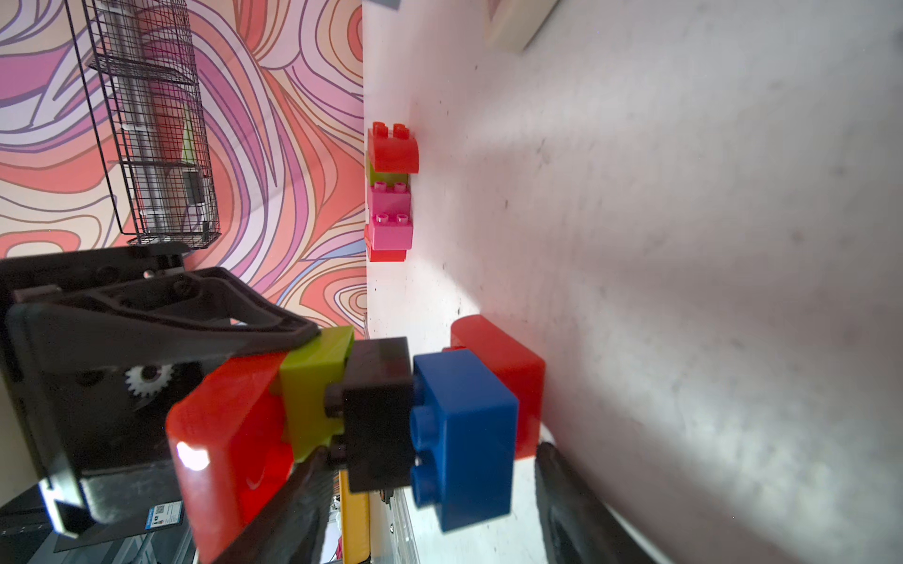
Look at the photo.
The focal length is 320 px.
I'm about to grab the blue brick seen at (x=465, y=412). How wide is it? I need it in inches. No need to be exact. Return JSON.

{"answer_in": 1}

